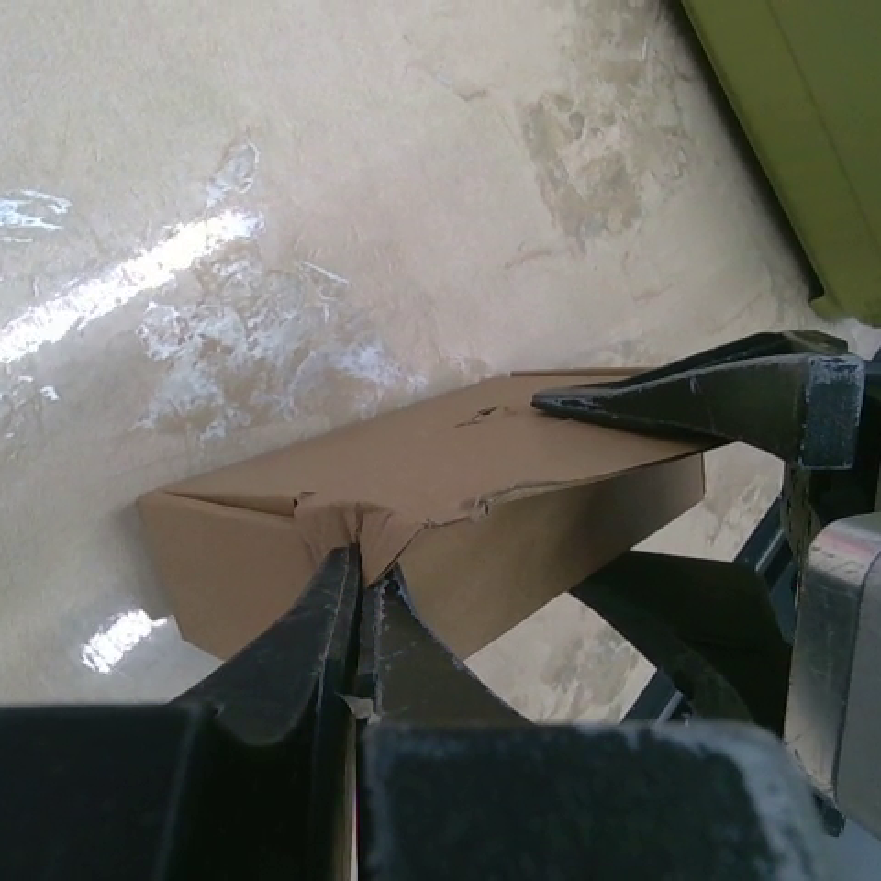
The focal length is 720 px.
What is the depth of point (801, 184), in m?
0.44
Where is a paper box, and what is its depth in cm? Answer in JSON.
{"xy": [496, 500], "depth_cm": 16.0}
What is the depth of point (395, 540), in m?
0.14
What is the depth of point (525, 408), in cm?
25.6
